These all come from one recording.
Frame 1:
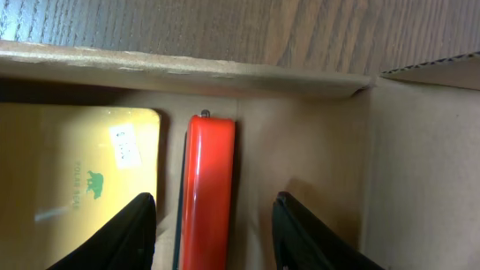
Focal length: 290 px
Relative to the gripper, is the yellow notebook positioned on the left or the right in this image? left
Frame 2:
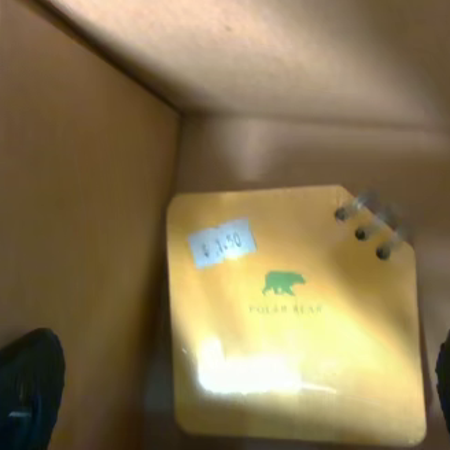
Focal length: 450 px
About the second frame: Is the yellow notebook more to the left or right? right
